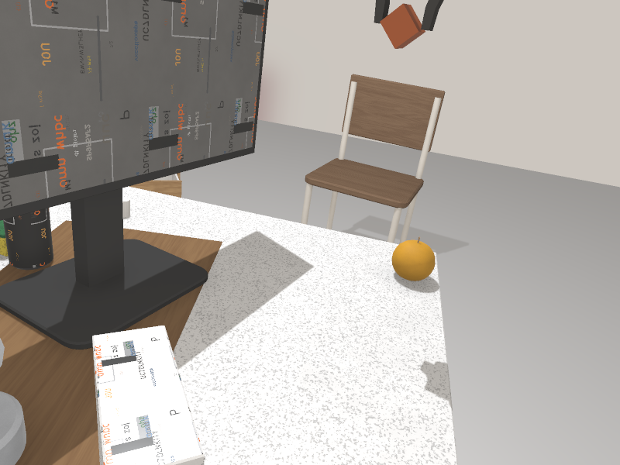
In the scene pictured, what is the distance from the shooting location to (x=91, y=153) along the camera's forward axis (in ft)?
1.700

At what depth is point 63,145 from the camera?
1.593 feet

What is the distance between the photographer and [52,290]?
573 mm

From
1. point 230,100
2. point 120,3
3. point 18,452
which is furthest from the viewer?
point 230,100

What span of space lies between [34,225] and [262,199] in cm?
229.6

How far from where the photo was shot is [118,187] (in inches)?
22.35

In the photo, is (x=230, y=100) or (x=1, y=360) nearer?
(x=1, y=360)

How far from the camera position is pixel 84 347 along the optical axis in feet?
1.634

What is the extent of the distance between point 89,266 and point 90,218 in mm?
64

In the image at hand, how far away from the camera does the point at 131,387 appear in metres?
0.214

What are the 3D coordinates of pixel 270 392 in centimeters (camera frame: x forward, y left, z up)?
(48.2, 4.1, -16.6)

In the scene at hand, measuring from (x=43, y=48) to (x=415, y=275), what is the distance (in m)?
0.557

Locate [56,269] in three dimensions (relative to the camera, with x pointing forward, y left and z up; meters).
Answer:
(0.616, 0.336, -0.049)

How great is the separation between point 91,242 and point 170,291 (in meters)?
0.113

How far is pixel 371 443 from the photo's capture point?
1.446ft

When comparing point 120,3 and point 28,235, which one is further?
point 28,235

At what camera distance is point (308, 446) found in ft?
1.402
